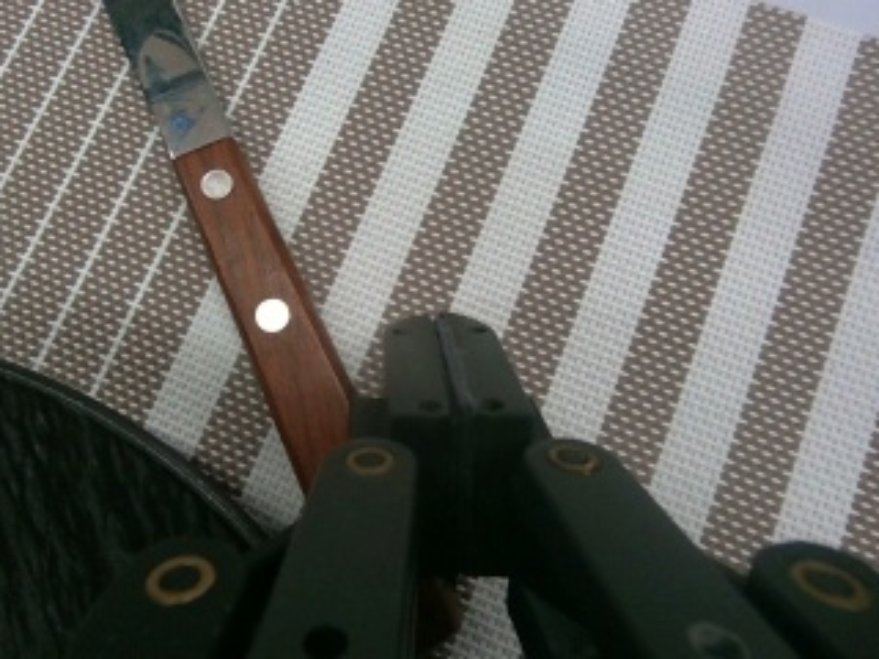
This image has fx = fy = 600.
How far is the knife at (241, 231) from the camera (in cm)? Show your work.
True size ≈ 1.2 cm
Opposite edges: (208, 245), (271, 219)
Size in the image = √((271 − 208)² + (245 − 219)²) = 68 px
Depth = focal length × true size ÷ size in the image = 600 × 1.2 ÷ 68 = 10.6 cm
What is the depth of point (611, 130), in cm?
12.1
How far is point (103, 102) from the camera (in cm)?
12.6
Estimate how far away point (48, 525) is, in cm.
9.4
